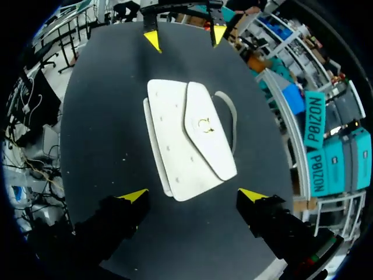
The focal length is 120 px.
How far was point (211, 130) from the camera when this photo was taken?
208 mm

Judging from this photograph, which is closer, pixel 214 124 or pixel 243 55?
pixel 214 124

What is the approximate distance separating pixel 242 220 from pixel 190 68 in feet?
1.442

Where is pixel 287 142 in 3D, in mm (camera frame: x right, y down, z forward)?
(972, -24, 1011)

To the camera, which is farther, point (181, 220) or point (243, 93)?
point (243, 93)

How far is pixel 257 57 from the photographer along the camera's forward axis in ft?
4.660

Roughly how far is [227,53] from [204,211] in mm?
618

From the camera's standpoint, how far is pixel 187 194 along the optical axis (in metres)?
0.166

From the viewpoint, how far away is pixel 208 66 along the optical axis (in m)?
0.349

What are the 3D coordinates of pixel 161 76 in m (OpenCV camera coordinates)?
(-0.080, -0.170, 0.267)

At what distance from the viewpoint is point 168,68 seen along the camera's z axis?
0.928 ft

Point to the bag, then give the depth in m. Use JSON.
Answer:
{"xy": [189, 137], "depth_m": 0.187}

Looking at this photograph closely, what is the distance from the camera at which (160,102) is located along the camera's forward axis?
0.185 m

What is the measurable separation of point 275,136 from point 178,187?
0.417 m

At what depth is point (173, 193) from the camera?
158 mm

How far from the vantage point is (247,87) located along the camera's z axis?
40.7 centimetres

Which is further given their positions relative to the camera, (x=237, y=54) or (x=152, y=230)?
(x=237, y=54)

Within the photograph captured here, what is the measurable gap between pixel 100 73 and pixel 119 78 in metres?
0.064
